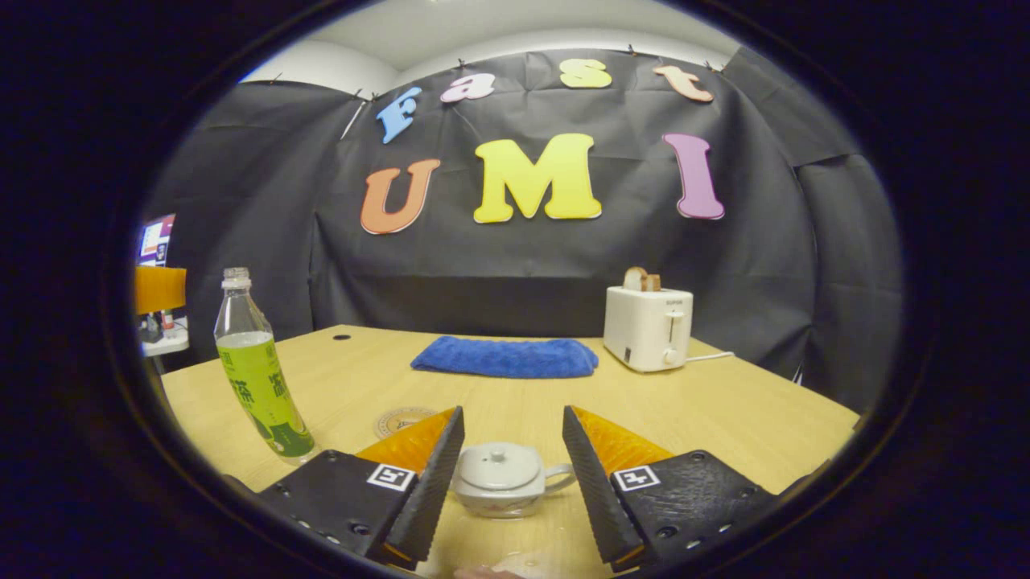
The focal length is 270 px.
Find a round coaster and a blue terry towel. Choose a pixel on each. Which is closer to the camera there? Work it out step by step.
Round coaster: at (402, 416), depth ≈ 29.0 cm
Blue terry towel: at (556, 359), depth ≈ 52.1 cm
Comparison: 29.0 < 52.1
Closer to the camera: round coaster
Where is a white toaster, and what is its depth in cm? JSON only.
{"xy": [648, 316], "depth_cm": 43.8}
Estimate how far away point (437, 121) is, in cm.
73.9
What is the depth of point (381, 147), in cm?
80.3
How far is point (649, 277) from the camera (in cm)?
51.7
